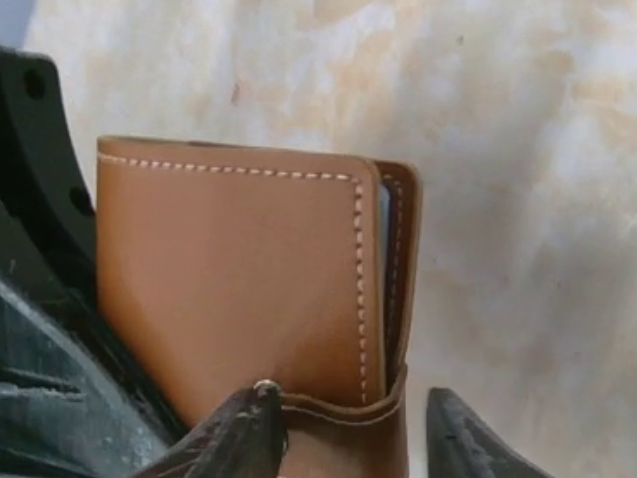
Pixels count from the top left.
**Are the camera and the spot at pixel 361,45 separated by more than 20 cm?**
Yes.

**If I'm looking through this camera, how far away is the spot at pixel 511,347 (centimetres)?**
About 20.2 cm from the camera.

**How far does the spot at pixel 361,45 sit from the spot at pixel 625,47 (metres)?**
Roughly 0.103 m in a straight line.

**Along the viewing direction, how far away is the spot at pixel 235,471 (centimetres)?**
Roughly 10.2 cm.

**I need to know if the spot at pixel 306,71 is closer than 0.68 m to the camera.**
Yes.

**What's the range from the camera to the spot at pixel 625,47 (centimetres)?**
Maybe 18.7 cm.

